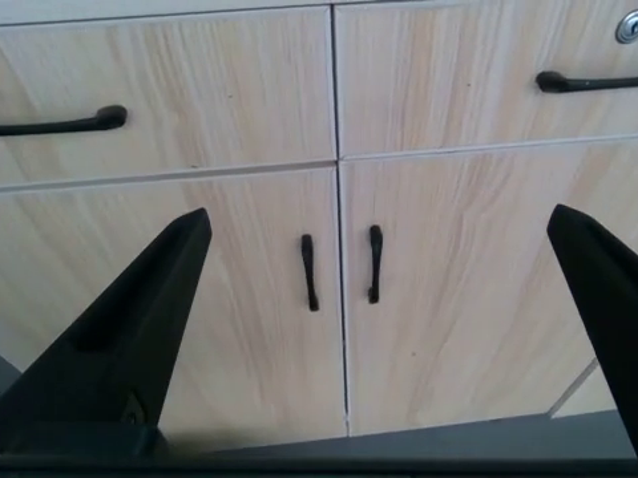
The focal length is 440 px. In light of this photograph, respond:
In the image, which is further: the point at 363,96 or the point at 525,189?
the point at 525,189

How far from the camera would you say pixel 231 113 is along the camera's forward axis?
373 millimetres

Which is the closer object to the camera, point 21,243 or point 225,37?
point 225,37

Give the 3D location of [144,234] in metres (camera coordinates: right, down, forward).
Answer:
(-0.186, -0.005, 0.482)

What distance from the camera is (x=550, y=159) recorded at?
16.89 inches

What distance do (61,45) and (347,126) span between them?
0.223 metres

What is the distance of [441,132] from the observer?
1.351 feet

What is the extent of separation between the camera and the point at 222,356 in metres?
0.692

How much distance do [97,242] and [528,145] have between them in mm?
459

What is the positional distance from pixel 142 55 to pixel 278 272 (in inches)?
11.90

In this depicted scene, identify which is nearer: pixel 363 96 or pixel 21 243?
pixel 363 96

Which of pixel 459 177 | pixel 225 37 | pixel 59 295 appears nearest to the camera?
pixel 225 37

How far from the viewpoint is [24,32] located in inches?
11.89

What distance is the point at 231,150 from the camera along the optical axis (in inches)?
15.98

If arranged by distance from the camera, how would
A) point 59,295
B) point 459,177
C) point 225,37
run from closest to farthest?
point 225,37
point 459,177
point 59,295

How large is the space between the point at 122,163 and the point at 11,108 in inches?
3.41

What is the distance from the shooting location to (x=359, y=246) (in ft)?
1.662

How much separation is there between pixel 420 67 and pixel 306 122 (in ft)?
0.358

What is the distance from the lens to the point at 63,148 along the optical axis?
0.381 meters

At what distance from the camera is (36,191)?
1.375 feet

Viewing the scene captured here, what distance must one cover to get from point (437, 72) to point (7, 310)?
1.921 ft

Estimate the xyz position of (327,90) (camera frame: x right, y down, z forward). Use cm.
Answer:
(0.8, -12.5, 36.9)

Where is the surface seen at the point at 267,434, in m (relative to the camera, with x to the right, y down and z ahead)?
(-0.103, 0.399, 0.895)
